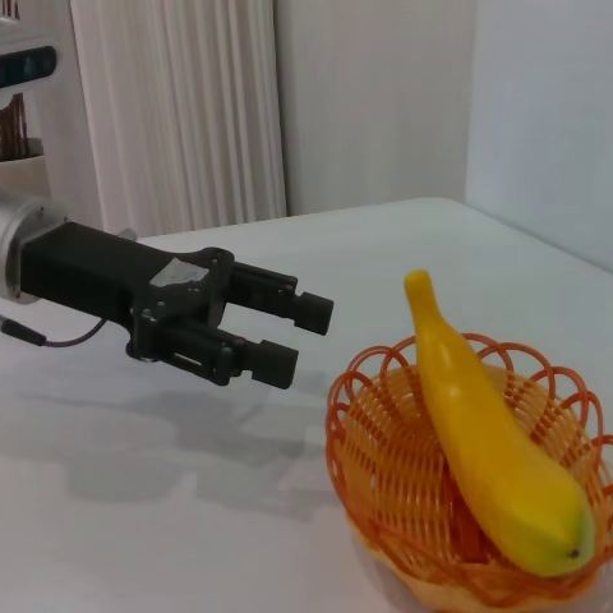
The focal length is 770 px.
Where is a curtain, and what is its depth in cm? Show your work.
Pixel: (183, 107)
Opposite edges: (87, 119), (278, 106)
Span in pixels = √((278 − 87)² + (119 − 106)²) = 191 px
Physical span ≈ 43.7 cm
Depth = focal length × physical span ÷ span in pixels = 770 × 43.7 ÷ 191 = 176.2 cm
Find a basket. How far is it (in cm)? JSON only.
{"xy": [399, 485], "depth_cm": 35.5}
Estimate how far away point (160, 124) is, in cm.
171.7
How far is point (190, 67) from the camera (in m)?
1.70
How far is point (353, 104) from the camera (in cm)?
150.3
